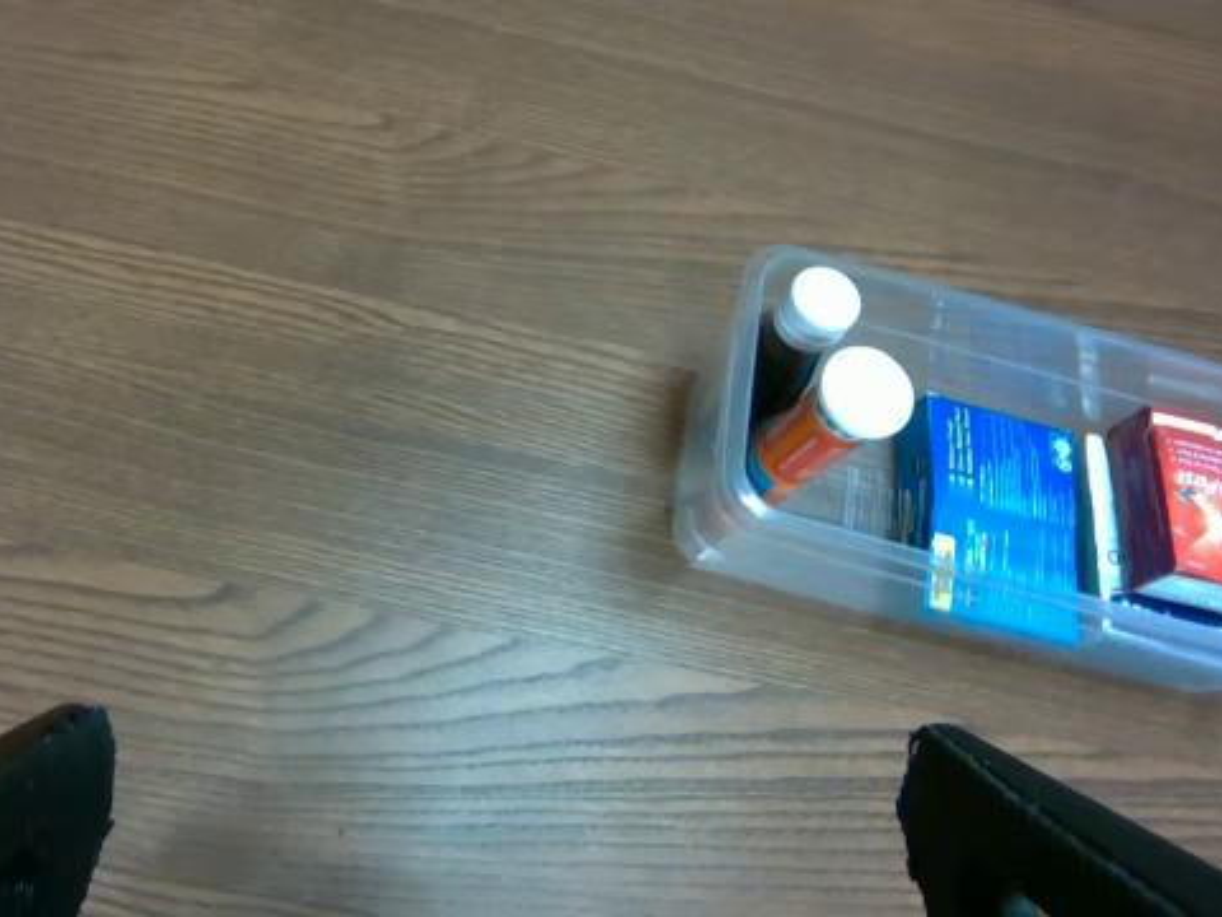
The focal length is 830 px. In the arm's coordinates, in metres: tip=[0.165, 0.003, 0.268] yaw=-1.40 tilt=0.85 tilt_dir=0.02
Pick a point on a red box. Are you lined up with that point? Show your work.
Red box: at (1205, 482)
Spot straight below the gripper: (392, 779)
Gap right in the picture ≈ 0.363 m
Gap up in the picture ≈ 0.130 m
Picture right, in the arm's axes = (cos(yaw), sin(yaw)) = (cos(-1.40), sin(-1.40)) = (0.170, -0.985)
Picture up, in the arm's axes = (-sin(yaw), cos(yaw)) = (0.985, 0.170)
Move = gap right × picture right + gap up × picture up = 0.363 × (0.170, -0.985) + 0.130 × (0.985, 0.170) = (0.190, -0.335) m
Goal = tip + move = (0.165, 0.003) + (0.190, -0.335) = (0.355, -0.332) m
Length of the move = √(0.190² + (-0.335)²) = 0.385 m
Lined up (within 0.02 m)? 0.385 ≥ 0.02, so no
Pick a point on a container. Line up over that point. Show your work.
Container: at (1065, 373)
Spot straight below the gripper: (392, 779)
Gap right in the picture ≈ 0.306 m
Gap up in the picture ≈ 0.183 m
Picture right, in the arm's axes = (cos(yaw), sin(yaw)) = (cos(-1.40), sin(-1.40)) = (0.170, -0.985)
Picture up, in the arm's axes = (-sin(yaw), cos(yaw)) = (0.985, 0.170)
Move = gap right × picture right + gap up × picture up = 0.306 × (0.170, -0.985) + 0.183 × (0.985, 0.170) = (0.232, -0.270) m
Goal = tip + move = (0.165, 0.003) + (0.232, -0.270) = (0.397, -0.267) m
Length of the move = √(0.232² + (-0.270)²) = 0.356 m
Lined up before the move (within 0.02 m)? 0.356 ≥ 0.02, so no
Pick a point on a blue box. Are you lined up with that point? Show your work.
Blue box: at (986, 462)
Spot straight below the gripper: (392, 779)
Gap right in the picture ≈ 0.285 m
Gap up in the picture ≈ 0.150 m
Picture right, in the arm's axes = (cos(yaw), sin(yaw)) = (cos(-1.40), sin(-1.40)) = (0.170, -0.985)
Picture up, in the arm's axes = (-sin(yaw), cos(yaw)) = (0.985, 0.170)
Move = gap right × picture right + gap up × picture up = 0.285 × (0.170, -0.985) + 0.150 × (0.985, 0.170) = (0.196, -0.255) m
Goal = tip + move = (0.165, 0.003) + (0.196, -0.255) = (0.361, -0.252) m
Length of the move = √(0.196² + (-0.255)²) = 0.322 m
Lined up (within 0.02 m)? 0.322 ≥ 0.02, so no
